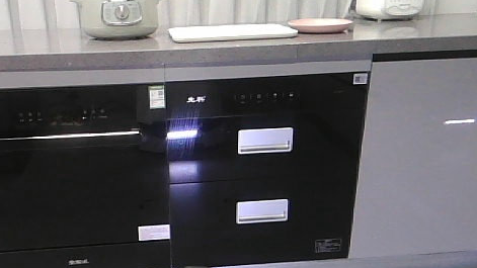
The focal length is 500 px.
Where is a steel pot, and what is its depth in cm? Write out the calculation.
Location: (108, 13)
Opposite edges: (79, 14), (157, 14)
Size in the image = 157 - 79 = 78 px
Physical size ~ 24.1 cm
Distance = focal length * physical size / size in the image = 500 * 24.1 / 78 = 154.5 cm
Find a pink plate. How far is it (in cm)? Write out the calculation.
Location: (309, 25)
Opposite edges: (290, 25), (349, 25)
Size in the image = 349 - 290 = 59 px
Physical size ~ 17.9 cm
Distance = focal length * physical size / size in the image = 500 * 17.9 / 59 = 151.7 cm
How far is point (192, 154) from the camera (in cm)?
149.4
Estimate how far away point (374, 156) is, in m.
1.543
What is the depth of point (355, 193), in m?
1.593
